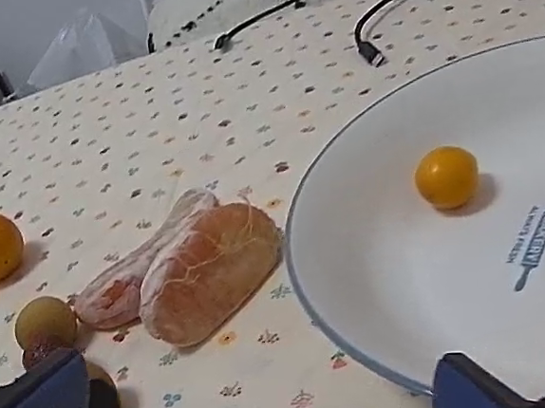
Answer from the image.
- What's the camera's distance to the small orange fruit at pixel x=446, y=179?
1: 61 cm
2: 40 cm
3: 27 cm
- 3
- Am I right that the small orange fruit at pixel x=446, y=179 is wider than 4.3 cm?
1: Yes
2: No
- 2
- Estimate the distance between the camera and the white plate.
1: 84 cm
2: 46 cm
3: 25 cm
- 3
